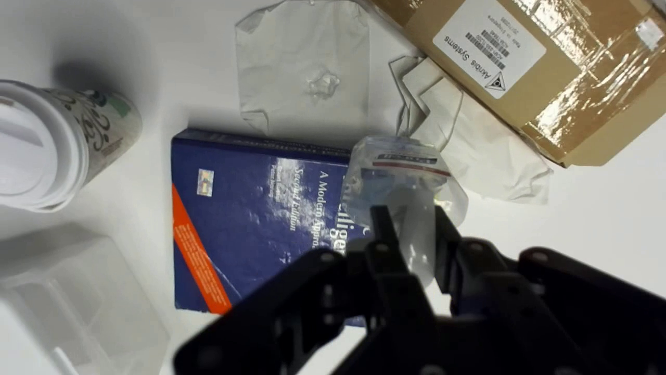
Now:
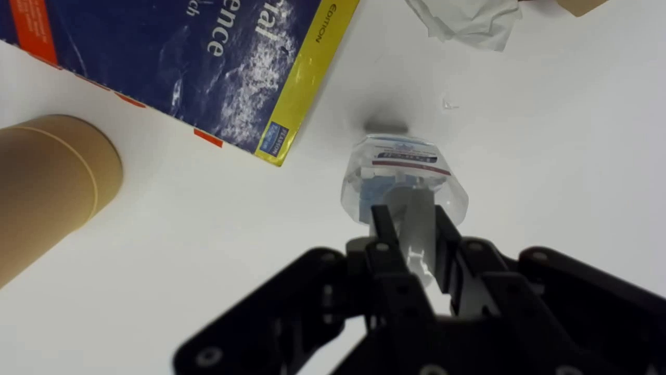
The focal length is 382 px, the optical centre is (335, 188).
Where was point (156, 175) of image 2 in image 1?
hidden
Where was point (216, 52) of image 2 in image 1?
hidden
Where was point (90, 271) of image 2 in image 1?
out of view
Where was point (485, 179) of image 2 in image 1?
hidden
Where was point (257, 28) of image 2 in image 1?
hidden
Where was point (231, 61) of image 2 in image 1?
hidden
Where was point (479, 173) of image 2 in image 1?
hidden
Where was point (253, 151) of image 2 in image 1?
hidden
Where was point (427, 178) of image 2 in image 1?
moved
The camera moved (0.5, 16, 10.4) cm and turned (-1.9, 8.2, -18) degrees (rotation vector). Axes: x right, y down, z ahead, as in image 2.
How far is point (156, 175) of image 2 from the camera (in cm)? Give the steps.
Same point in image 1: hidden, so can't triangulate
Estimated depth ≈ 34.8 cm
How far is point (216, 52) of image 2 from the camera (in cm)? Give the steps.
Same point in image 1: hidden, so can't triangulate
Estimated depth ≈ 26.8 cm
